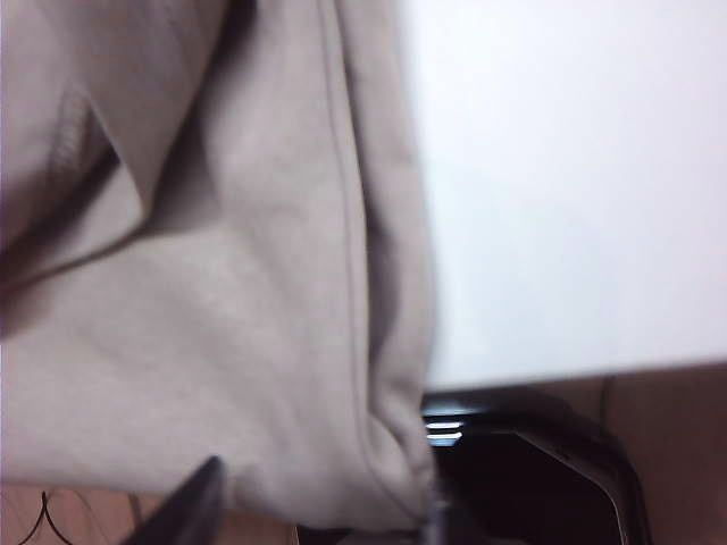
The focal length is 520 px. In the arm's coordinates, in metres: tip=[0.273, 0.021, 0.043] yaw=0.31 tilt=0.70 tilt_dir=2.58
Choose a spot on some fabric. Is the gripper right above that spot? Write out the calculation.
Fabric: pixel (216, 271)
Where the gripper would land: (321, 471)
Gap right in the image ≈ -0.029 m
Gap up in the image ≈ 0.035 m
Image right, in the arm's axes = (cos(yaw), sin(yaw)) = (cos(0.31), sin(0.31)) = (0.952, 0.305)
Image up, in the arm's axes = (-sin(yaw), cos(yaw)) = (-0.305, 0.952)
Move = gap right × image right + gap up × image up = -0.029 × (0.952, 0.305) + 0.035 × (-0.305, 0.952) = (-0.038, 0.024) m
Target = tip + move = (0.273, 0.021) + (-0.038, 0.024) = (0.235, 0.045) m
Length of the move = √((-0.038)² + 0.024²) = 0.045 m
Lined up (within 0.02 m)? 0.045 ≥ 0.02, so no
